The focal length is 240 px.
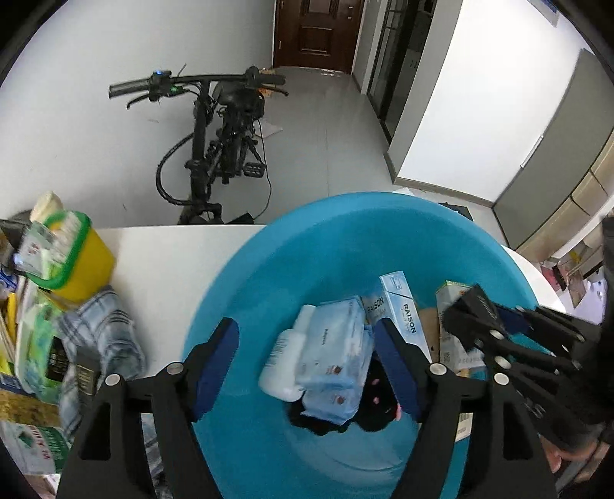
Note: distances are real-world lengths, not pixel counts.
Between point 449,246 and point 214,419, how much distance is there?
0.842ft

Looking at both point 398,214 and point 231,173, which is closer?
point 398,214

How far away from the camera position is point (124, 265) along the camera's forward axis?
9.85 inches

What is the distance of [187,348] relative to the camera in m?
0.124

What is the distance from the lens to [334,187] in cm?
139.7

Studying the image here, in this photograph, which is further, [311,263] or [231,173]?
[231,173]

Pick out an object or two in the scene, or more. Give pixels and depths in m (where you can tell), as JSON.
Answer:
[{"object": "plaid cloth", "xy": [100, 338]}, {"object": "white bottle", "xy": [286, 359], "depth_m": 0.180}, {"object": "big blue basin", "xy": [345, 238], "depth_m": 0.205}, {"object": "black bike", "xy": [219, 142], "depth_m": 0.801}, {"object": "green lid", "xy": [73, 261]}, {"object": "blue RAISON box", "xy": [403, 311], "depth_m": 0.169}]

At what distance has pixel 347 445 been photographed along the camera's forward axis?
17.3 cm

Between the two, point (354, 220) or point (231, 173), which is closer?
point (354, 220)

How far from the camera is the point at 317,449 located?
0.555ft

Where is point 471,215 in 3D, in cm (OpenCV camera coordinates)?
(122.2, -32.7, 141.6)

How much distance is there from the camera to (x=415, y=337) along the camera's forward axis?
16.1 centimetres

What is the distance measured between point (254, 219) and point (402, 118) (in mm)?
1173

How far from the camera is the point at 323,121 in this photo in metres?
1.827

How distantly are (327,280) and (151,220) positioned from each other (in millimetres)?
927

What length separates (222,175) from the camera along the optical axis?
1.064 m

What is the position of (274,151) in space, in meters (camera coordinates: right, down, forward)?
(-0.225, -0.759, 1.529)

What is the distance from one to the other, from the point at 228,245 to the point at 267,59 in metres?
3.455
